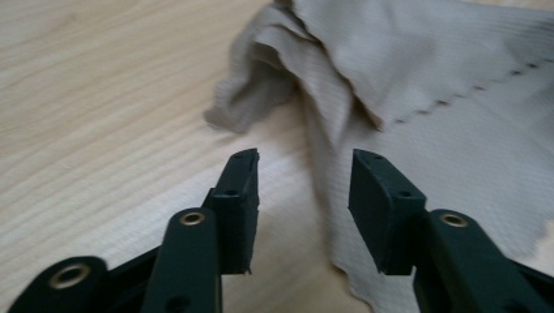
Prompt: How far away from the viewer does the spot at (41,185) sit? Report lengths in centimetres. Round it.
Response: 13 centimetres

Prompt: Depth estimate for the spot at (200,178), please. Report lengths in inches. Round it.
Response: 5 inches

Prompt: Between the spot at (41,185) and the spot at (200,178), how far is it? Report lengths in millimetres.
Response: 72 millimetres

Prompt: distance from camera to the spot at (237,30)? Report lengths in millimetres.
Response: 180 millimetres

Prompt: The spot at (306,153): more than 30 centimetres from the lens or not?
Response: no

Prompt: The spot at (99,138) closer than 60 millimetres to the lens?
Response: no

